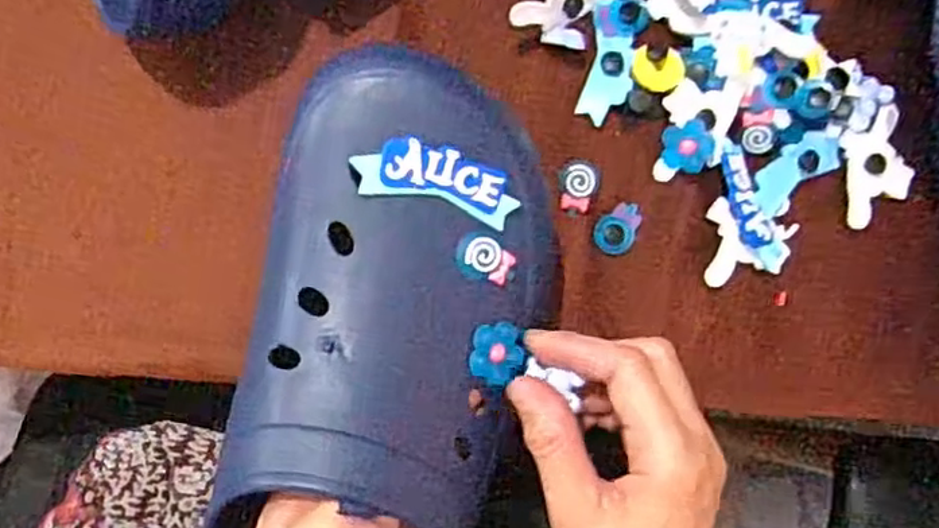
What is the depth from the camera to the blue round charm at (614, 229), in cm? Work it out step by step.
Edge pixels: (619, 203), (619, 256)
Physical size parallel to the image plane ~ 2.5 cm
Size in pixels = 256 - 203 = 53 px
Focal length ~ 830 px
Distance = focal length * physical size / size in pixels = 830 * 2.5 / 53 = 39.2 cm
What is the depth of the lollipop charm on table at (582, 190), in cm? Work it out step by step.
Edge pixels: (578, 160), (578, 214)
Physical size parallel to the image plane ~ 2.5 cm
Size in pixels = 214 - 160 = 54 px
Distance = focal length * physical size / size in pixels = 830 * 2.5 / 54 = 38.4 cm
